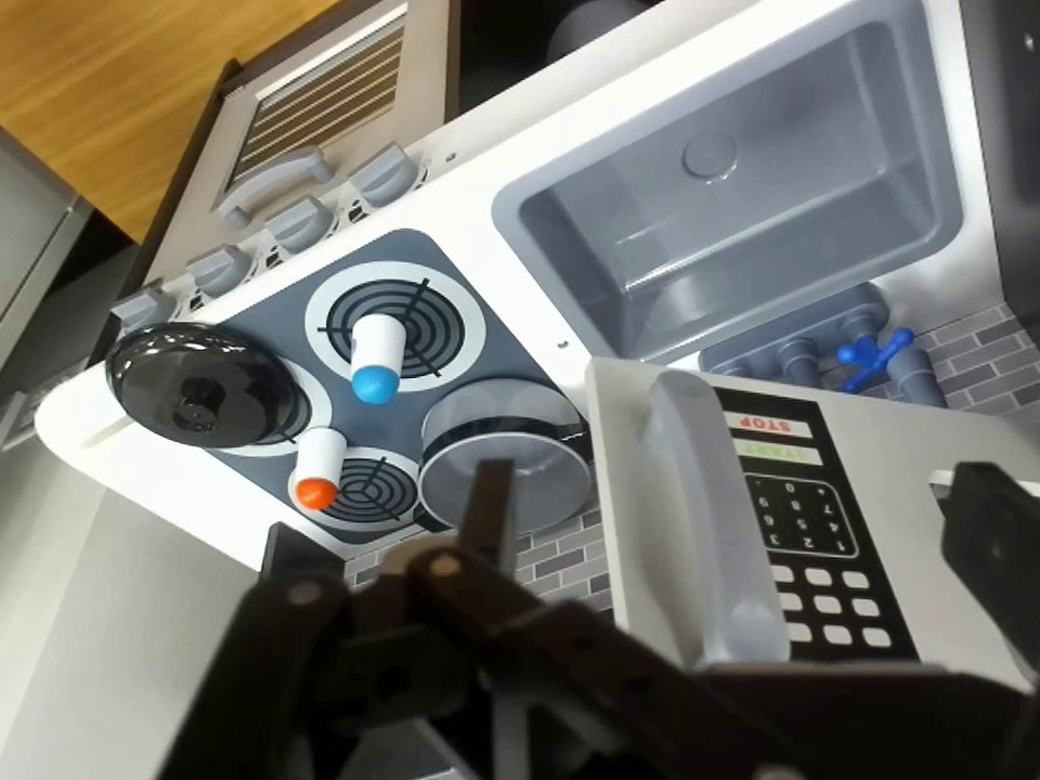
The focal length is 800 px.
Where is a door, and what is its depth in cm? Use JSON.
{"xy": [935, 455], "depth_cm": 30.2}
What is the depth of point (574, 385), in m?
0.59
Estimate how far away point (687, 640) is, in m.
0.21
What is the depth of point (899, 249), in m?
0.51
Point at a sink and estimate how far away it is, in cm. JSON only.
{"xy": [729, 173], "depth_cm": 54.6}
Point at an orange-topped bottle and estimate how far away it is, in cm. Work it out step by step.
Pixel: (319, 465)
Endpoints: (308, 510), (326, 428)
Size in the image = sqrt((326 - 308)**2 + (510 - 428)**2) = 84 px
Real size ~ 6.4 cm
Depth = focal length * real size / size in the image = 800 * 6.4 / 84 = 61.0 cm
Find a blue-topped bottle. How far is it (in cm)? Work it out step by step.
Pixel: (377, 351)
Endpoints: (350, 357), (403, 360)
Size in the image = sqrt((403 - 350)**2 + (360 - 357)**2) = 53 px
Real size ~ 3.3 cm
Depth = focal length * real size / size in the image = 800 * 3.3 / 53 = 49.8 cm
